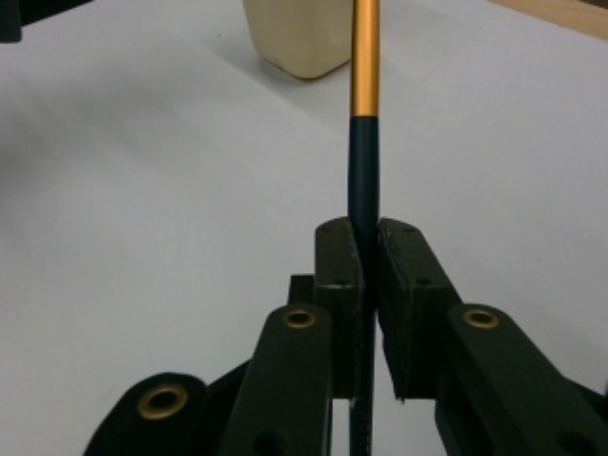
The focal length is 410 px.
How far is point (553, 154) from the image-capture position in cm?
25.3

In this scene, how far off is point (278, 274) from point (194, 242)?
56mm

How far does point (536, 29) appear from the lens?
342 mm

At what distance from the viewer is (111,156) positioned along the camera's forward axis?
302 millimetres

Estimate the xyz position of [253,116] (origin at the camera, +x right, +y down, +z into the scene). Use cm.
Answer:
(-3.7, -8.3, 31.1)

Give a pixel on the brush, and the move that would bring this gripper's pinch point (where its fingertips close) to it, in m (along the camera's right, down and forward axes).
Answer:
(363, 105), offset (-0.003, -0.032, -0.026)

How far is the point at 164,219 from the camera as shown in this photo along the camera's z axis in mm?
259

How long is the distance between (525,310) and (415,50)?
0.792 feet

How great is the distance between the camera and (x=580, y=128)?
265 millimetres

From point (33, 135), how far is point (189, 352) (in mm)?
235

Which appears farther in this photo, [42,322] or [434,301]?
[42,322]

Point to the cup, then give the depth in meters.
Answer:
(301, 37), 0.294 meters

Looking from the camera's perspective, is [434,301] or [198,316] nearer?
[434,301]

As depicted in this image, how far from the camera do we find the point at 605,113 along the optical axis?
27.0cm

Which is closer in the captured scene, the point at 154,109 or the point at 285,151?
the point at 285,151

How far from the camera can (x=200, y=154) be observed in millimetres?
292

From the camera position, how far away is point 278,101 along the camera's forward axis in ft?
1.048

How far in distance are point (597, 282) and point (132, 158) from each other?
29.6 centimetres

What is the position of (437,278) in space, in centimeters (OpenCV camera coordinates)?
(2.3, 0.9, 7.1)
